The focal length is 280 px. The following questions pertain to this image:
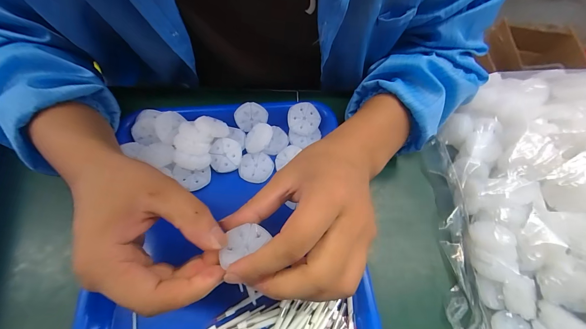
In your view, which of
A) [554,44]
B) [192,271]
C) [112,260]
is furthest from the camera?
[554,44]

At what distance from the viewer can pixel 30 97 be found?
229 mm

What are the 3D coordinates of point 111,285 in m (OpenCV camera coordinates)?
(-0.105, 0.070, 0.160)

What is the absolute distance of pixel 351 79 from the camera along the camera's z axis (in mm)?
350

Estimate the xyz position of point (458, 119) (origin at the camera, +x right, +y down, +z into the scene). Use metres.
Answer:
(0.198, -0.054, 0.330)

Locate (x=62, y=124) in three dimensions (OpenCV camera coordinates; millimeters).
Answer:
(-191, -34, 229)

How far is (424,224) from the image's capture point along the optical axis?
0.31m

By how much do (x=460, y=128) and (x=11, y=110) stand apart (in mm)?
441

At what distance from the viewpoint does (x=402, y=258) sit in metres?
0.29

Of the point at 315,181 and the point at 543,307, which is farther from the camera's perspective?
the point at 543,307

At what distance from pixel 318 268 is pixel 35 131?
258 millimetres

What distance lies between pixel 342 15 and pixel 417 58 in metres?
0.09

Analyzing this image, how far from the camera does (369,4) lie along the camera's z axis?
249 mm

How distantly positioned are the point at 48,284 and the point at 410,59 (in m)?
0.41

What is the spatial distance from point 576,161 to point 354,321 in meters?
0.26

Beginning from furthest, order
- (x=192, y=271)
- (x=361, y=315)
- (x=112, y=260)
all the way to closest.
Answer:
(x=361, y=315), (x=192, y=271), (x=112, y=260)

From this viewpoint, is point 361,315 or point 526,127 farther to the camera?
point 526,127

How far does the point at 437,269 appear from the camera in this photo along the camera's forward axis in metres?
0.29

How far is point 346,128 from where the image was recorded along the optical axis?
254mm

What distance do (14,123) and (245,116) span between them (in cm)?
19.9

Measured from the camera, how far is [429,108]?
0.890 feet

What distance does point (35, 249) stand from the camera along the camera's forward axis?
276 millimetres

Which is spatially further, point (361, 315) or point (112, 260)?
point (361, 315)
